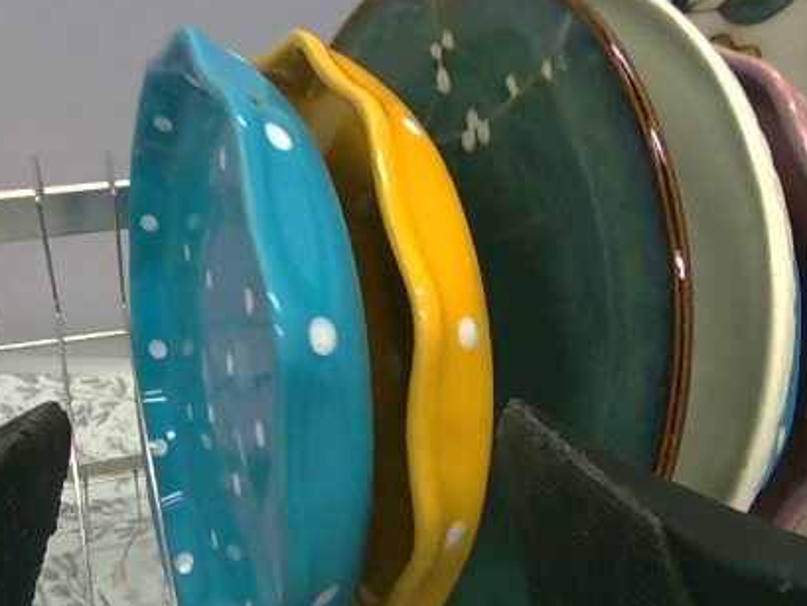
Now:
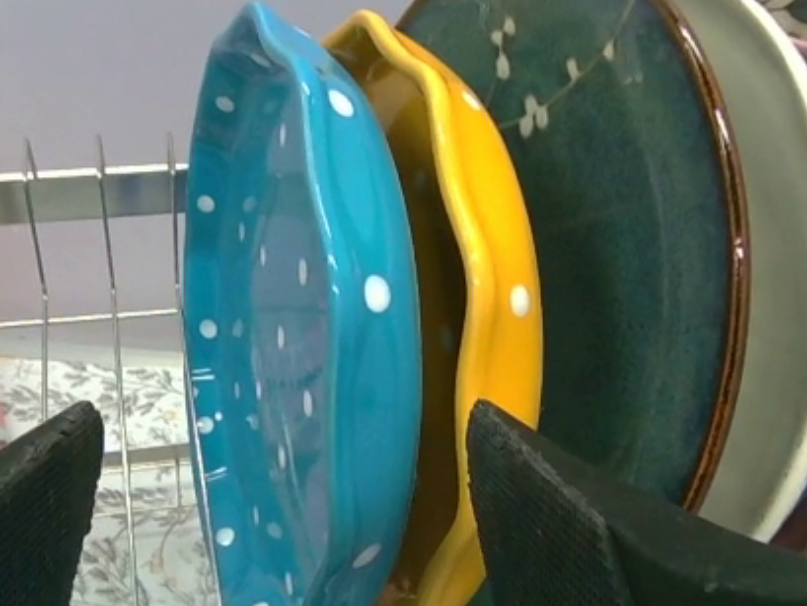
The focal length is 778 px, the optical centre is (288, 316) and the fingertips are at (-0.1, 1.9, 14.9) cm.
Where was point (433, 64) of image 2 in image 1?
[370, 87]
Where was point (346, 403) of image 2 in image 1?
[296, 435]
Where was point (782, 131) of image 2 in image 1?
[716, 144]
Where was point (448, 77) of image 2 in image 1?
[387, 101]
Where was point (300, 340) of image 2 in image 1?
[249, 365]
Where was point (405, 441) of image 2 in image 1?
[358, 471]
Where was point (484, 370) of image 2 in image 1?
[434, 405]
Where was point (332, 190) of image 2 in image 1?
[272, 227]
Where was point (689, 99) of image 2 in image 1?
[625, 119]
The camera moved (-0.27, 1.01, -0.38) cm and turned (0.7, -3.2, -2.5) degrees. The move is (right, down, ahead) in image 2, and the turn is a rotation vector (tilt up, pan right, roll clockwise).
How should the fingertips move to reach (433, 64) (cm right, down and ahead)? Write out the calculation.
Match in image 1: (370, 87)
Lens distortion: small
Without the rotation = (370, 87) rotated by (-0.7, 3.2, 2.5) degrees = (424, 100)
Shift in y = 100 - 64 = 36 px
Pixels from centre = 100 - 316 = -216 px
Depth = (focal length × move down - pixels from centre × move ahead) / shift = (778 × 1.01 - (-216) × (-0.38)) / 36 = (785.78 - 82.08) / 36 = 703.7 / 36 = 19.5 cm
Right of the camera = (x - centre x) × depth / focal length = (433 - 288) × 19.5 / 778 = 3.6 cm
Down from the camera = (y - centre y) × depth / focal length = (64 - 316) × 19.5 / 778 = -6.3 cm
From the fingertips = (right, down, depth) - fingertips = (3.6, -6.3, 19.5) - (-0.1, 1.9, 14.9) = (3.7, -8.2, 4.6) cm
Would the fingertips close on that exact spot? no
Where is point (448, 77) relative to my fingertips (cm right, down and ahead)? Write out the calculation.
Match in image 1: (387, 101)
Lens distortion: small
Without the rotation = (387, 101) rotated by (-0.7, 3.2, 2.5) degrees = (440, 115)
Shift in y = 115 - 77 = 38 px
Pixels from centre = 115 - 316 = -201 px
Depth = (focal length × move down - pixels from centre × move ahead) / shift = (778 × 1.01 - (-201) × (-0.38)) / 38 = (785.78 - 76.38) / 38 = 709.4 / 38 = 18.7 cm
Right of the camera = (x - centre x) × depth / focal length = (448 - 288) × 18.7 / 778 = 3.8 cm
Down from the camera = (y - centre y) × depth / focal length = (77 - 316) × 18.7 / 778 = -5.7 cm
From the fingertips = (right, down, depth) - fingertips = (3.8, -5.7, 18.7) - (-0.1, 1.9, 14.9) = (3.9, -7.6, 3.8) cm
Would the fingertips close on that exact spot? no
